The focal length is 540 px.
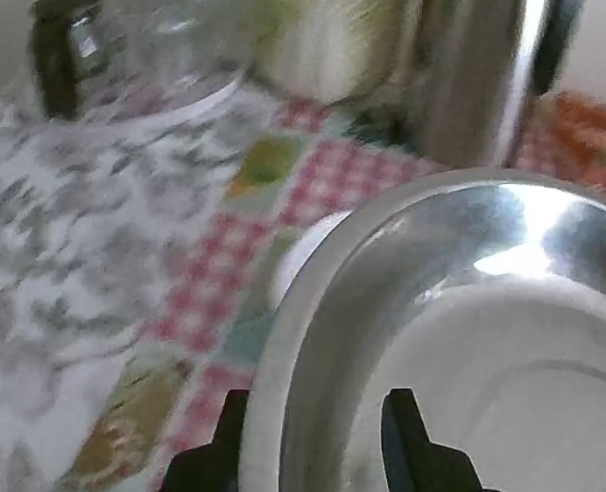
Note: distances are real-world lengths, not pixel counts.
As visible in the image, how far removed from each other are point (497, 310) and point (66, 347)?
10.82 inches

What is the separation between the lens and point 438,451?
0.092m

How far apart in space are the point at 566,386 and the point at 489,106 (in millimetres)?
317

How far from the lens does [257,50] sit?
489 millimetres

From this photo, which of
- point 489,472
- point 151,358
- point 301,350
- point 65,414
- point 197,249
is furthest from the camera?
point 197,249

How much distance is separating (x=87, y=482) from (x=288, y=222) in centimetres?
23.8

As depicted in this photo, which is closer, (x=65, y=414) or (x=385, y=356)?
(x=385, y=356)

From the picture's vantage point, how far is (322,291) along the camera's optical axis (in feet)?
0.409

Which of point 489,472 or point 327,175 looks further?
point 327,175

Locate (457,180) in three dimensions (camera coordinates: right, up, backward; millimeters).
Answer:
(48, 20, -161)

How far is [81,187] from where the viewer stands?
433 mm

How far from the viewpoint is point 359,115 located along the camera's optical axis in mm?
522

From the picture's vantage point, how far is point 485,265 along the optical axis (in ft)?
0.578

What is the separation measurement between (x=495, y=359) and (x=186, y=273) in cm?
25.7

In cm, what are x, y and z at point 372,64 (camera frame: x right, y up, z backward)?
(6.4, 16.9, -47.9)

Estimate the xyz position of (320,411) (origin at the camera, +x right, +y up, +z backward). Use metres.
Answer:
(0.005, -0.043, -0.134)

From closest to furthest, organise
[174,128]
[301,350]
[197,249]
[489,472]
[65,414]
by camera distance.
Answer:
[301,350]
[489,472]
[65,414]
[197,249]
[174,128]

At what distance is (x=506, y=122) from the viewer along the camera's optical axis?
43.8 centimetres

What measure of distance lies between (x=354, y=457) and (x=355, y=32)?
389mm

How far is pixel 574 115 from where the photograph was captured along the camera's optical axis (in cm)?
48.8

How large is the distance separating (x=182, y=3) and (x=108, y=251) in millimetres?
267

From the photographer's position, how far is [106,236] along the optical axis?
1.299 feet

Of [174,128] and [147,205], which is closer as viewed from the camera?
[147,205]
